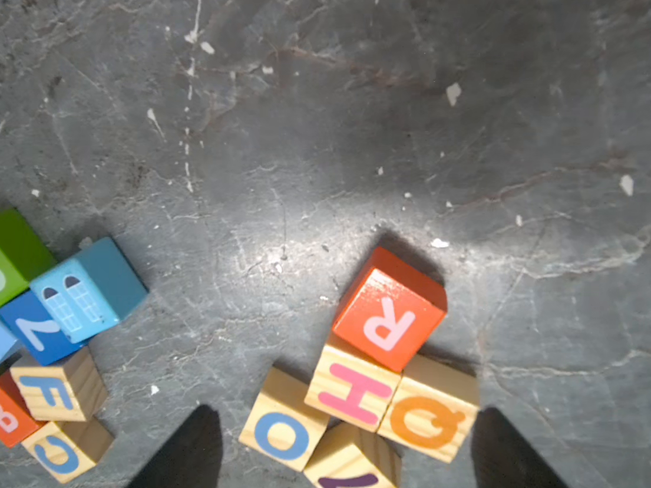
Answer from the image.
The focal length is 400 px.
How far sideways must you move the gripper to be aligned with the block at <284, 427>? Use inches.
1.1in to the left, more or less.

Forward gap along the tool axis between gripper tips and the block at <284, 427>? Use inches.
Approx. 1.7in.

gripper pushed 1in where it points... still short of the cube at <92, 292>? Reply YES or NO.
YES

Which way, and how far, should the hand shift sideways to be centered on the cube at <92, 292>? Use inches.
3.9in to the left, roughly.

